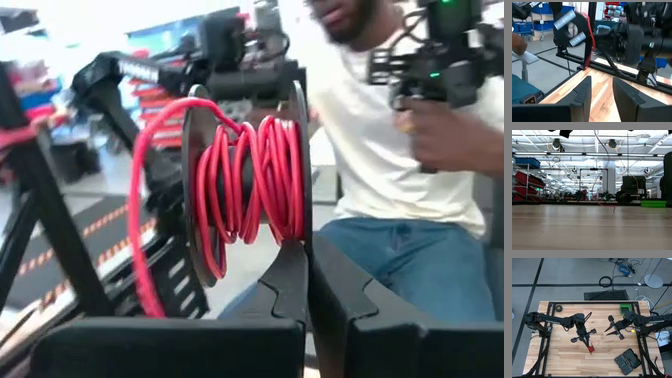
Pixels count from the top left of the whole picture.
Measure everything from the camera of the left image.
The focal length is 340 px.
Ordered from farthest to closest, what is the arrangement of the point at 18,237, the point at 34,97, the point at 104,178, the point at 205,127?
1. the point at 34,97
2. the point at 104,178
3. the point at 18,237
4. the point at 205,127

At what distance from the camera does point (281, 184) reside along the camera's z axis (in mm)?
109

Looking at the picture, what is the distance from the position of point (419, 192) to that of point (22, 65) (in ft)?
18.170

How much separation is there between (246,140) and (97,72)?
0.669 meters

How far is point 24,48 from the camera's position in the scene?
195.40 inches

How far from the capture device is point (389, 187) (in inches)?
32.47

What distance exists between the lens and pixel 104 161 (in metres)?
5.067

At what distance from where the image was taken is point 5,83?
0.463 metres

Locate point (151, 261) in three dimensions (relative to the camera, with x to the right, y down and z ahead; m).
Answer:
(-0.203, 0.148, 0.702)

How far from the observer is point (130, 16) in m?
4.840

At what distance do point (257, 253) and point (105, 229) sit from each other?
54.94 inches

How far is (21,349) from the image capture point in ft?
1.741

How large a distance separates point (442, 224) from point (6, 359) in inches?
35.53

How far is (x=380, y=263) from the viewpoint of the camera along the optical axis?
0.748 metres

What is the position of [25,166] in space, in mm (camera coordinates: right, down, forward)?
(-308, -31, 485)

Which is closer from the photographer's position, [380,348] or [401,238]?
[380,348]

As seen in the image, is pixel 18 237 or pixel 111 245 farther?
pixel 111 245
